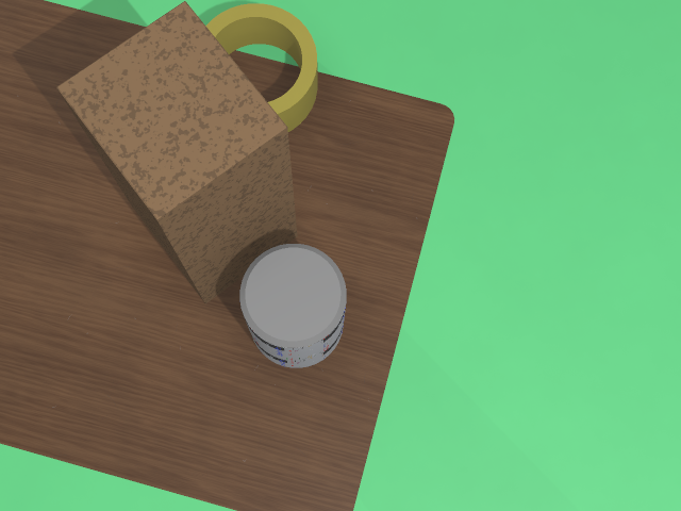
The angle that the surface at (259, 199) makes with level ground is 90 degrees.
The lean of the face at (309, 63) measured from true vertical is 90 degrees.
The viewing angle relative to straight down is 14 degrees.
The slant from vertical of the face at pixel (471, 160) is 90 degrees.
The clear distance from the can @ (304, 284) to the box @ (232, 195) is 2 cm.
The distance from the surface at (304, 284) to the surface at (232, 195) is 10 cm.
